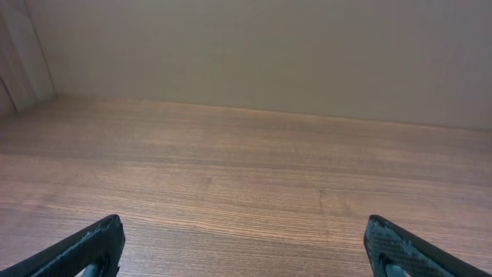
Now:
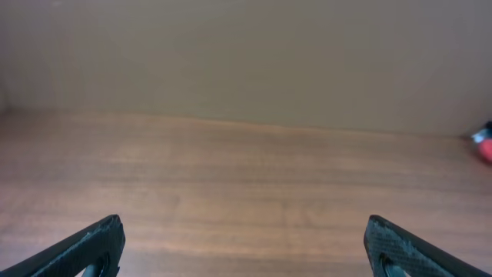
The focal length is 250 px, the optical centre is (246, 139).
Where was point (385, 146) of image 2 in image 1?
[431, 138]
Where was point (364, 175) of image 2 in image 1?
[408, 167]
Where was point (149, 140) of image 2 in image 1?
[182, 125]
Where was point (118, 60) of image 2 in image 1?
[154, 46]
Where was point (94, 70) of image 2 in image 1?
[131, 56]
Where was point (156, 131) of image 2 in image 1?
[188, 117]
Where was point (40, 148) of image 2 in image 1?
[81, 129]
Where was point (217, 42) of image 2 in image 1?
[251, 27]
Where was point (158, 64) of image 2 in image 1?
[192, 50]
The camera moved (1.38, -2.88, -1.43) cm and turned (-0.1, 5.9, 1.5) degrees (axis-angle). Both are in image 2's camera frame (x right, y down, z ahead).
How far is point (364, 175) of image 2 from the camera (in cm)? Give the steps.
Same point in image 1: (408, 167)
Lens distortion: small
Without the rotation = (408, 167) rotated by (0.1, -5.9, -1.5) degrees = (374, 161)
Parallax in y = 161 − 175 = -14 px
Pixels from centre = 161 − 139 = 22 px
Depth = (focal length × move down − pixels from centre × move ahead) / parallax = (250 × (-2.88) − 22 × (-1.43)) / (-14) = (-720 − (-31.46)) / (-14) = -688.54 / (-14) = 49.2 cm
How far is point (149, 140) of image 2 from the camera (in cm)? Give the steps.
Same point in image 1: (182, 125)
Lens distortion: small
Without the rotation = (182, 125) rotated by (0.1, -5.9, -1.5) degrees = (153, 126)
Parallax in y = 126 − 140 = -14 px
Pixels from centre = 126 − 139 = -13 px
Depth = (focal length × move down − pixels from centre × move ahead) / parallax = (250 × (-2.88) − (-13) × (-1.43)) / (-14) = (-720 − 18.59) / (-14) = -738.59 / (-14) = 52.8 cm
